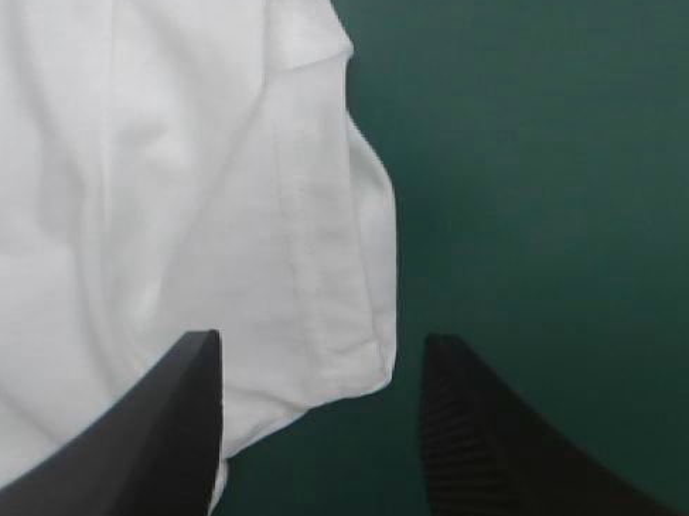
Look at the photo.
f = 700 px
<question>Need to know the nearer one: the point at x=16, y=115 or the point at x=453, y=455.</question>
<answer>Looks like the point at x=453, y=455.</answer>
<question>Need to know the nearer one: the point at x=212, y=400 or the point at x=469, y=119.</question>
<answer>Looks like the point at x=212, y=400.</answer>
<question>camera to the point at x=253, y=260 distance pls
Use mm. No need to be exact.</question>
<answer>Looks like 233 millimetres.</answer>
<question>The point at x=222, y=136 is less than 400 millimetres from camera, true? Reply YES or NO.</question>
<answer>YES</answer>
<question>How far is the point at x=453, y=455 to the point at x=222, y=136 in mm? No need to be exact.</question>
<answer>~150 millimetres</answer>
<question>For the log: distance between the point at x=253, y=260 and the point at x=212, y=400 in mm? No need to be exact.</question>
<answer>~123 millimetres</answer>
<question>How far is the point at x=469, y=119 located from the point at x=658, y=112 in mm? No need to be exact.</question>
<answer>Roughly 59 millimetres in a straight line.</answer>
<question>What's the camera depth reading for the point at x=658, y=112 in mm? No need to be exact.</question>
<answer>I'd say 225 millimetres.</answer>
